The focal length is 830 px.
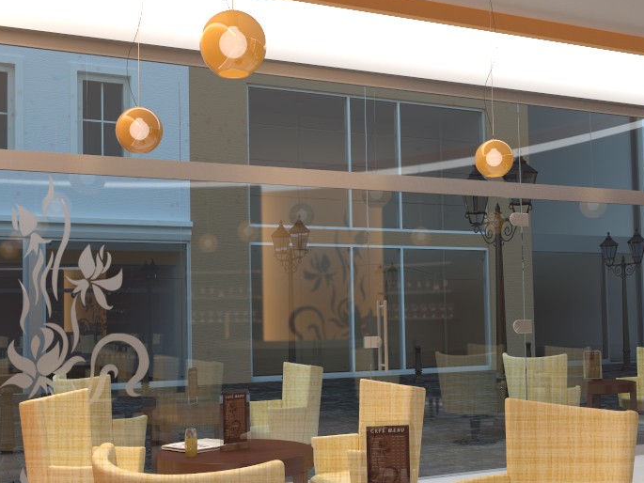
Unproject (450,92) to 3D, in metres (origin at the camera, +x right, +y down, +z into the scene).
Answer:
(1.16, -1.34, 7.61)

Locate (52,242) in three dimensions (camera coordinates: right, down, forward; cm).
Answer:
(-194, 1, 599)

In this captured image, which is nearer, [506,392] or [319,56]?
[319,56]

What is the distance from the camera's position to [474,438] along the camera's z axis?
740 cm

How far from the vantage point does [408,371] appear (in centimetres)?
717

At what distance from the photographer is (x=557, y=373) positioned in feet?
25.8

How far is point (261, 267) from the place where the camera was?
667 cm

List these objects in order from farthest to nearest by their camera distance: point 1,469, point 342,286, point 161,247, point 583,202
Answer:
point 583,202 → point 342,286 → point 161,247 → point 1,469

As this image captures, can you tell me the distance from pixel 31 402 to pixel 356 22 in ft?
14.1

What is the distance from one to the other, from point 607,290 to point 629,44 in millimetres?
2343

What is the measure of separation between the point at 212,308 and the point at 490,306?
2650 mm

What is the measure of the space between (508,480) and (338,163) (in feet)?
12.5

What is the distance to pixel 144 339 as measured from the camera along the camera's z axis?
6.21 meters

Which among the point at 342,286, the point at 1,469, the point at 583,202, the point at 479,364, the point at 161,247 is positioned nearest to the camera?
the point at 1,469

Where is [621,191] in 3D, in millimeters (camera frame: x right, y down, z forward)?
(2999, -500, 8412)

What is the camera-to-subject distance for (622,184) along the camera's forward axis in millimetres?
8436

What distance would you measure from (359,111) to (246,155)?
3.70 feet

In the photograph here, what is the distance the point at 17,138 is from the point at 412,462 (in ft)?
13.5

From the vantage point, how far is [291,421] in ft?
21.8

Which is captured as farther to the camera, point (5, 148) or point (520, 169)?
point (520, 169)

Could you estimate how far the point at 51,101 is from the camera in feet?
20.0

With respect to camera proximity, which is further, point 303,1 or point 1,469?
point 303,1

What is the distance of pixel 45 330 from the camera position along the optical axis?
19.4 ft
